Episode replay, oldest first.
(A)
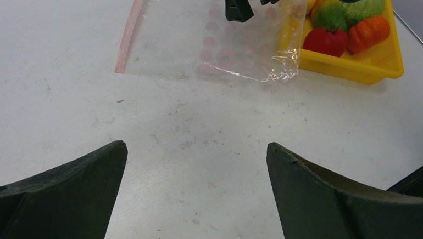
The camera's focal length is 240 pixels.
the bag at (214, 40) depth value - 0.496 metres
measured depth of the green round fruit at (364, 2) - 0.501 metres
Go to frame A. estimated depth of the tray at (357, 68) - 0.452 metres
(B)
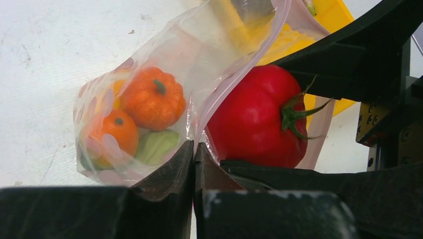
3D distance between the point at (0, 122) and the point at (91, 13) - 0.218 metres
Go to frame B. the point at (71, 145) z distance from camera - 0.336 metres
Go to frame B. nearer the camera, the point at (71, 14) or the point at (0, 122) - The point at (0, 122)
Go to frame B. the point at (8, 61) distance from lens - 0.337 metres
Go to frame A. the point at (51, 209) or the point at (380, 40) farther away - The point at (380, 40)
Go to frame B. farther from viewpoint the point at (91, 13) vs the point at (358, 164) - The point at (358, 164)
